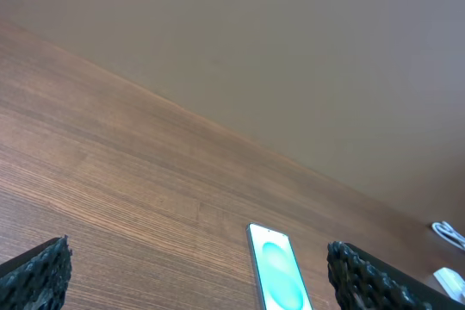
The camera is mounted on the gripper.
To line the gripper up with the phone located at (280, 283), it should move 9.0 centimetres right and 21.2 centimetres down.
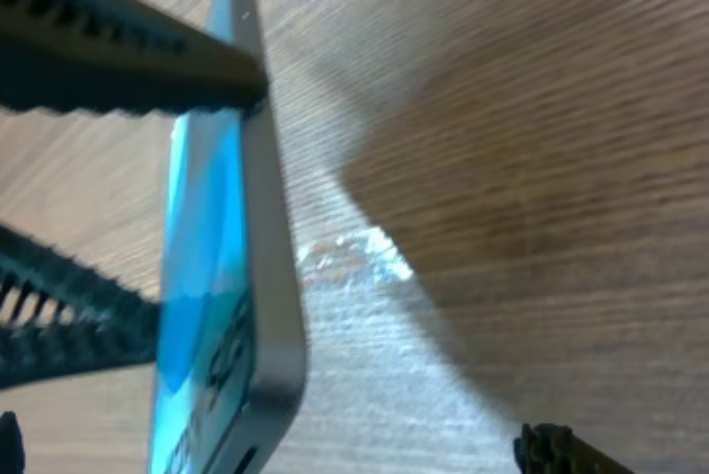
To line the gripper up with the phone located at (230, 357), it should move 0.6 centimetres left and 1.6 centimetres up.
